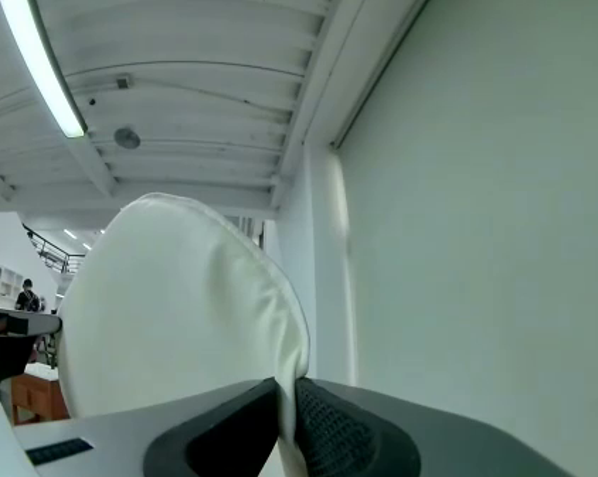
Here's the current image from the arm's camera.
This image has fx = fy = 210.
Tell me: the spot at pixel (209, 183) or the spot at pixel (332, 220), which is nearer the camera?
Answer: the spot at pixel (332, 220)
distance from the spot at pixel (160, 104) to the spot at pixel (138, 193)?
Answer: 1.11 m
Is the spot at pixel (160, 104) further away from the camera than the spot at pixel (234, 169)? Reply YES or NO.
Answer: NO
